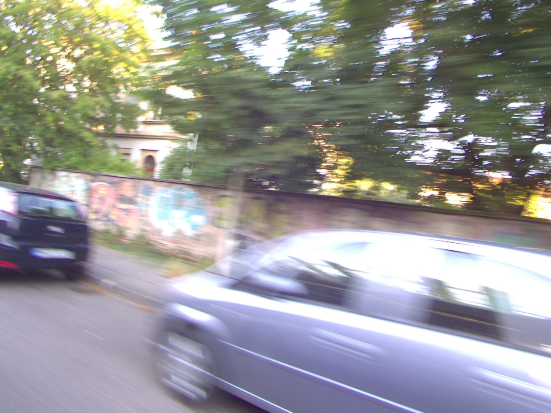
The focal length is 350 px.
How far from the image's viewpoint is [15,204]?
17.9 ft

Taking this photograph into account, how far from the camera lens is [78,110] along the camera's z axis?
14.4m

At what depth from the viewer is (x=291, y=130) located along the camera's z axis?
6.23m

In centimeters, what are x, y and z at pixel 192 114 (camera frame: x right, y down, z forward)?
(-167, -178, 727)

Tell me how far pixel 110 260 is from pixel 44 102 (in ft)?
27.9

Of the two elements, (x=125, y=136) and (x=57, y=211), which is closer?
(x=57, y=211)

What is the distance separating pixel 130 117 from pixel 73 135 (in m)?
5.65

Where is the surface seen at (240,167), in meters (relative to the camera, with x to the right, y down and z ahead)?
(-0.61, -0.67, 6.29)

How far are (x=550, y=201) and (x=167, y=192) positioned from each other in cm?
1205

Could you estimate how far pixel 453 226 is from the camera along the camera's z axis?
20.4 feet

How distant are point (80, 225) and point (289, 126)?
393 cm

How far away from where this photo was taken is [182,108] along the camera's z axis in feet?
20.9

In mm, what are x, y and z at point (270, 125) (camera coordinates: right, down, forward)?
(-87, -1484, 6763)

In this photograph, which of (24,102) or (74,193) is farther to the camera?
(24,102)

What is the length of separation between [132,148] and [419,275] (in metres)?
21.4

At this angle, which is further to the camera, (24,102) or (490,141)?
(24,102)

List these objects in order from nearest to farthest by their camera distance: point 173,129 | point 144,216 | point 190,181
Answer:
point 173,129
point 190,181
point 144,216

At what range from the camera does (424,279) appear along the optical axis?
2.58 metres

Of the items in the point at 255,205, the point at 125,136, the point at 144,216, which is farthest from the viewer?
the point at 125,136

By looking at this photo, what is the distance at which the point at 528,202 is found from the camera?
7.92m

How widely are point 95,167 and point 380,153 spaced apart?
12.1 metres

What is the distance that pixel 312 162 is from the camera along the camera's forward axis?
9838mm

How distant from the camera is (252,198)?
8.70 meters
